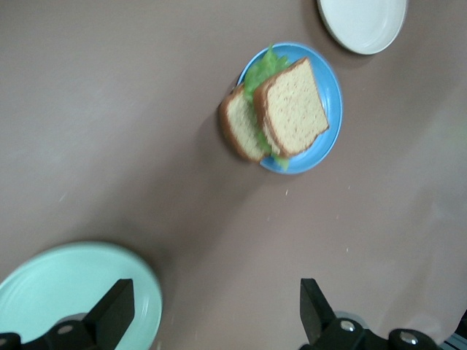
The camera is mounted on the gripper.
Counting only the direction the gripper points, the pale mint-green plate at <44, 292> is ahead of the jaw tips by 18 cm.
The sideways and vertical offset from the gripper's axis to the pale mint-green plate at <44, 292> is 23 cm left and 10 cm down.
